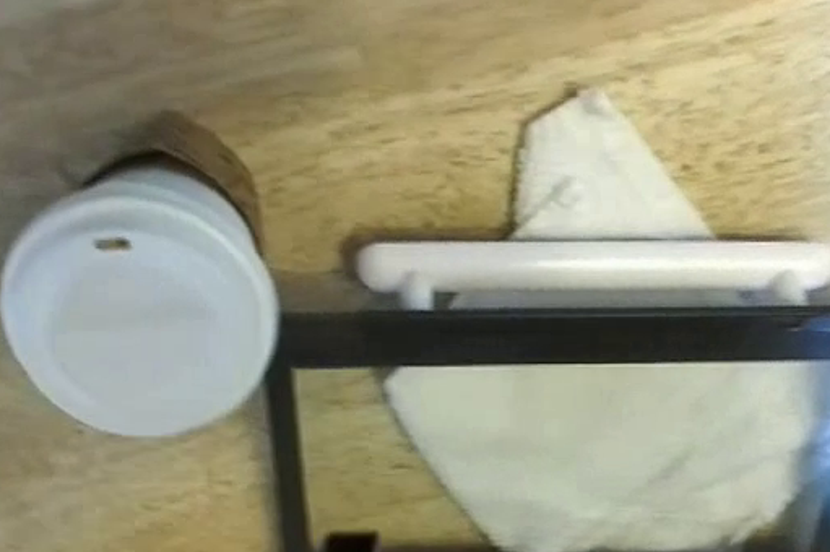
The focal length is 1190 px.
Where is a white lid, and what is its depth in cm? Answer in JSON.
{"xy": [137, 278], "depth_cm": 38.2}
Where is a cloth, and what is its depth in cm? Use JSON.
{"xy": [592, 457], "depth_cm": 55.2}
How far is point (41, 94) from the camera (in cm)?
46.7
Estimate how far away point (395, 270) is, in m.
0.48
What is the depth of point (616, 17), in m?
0.47
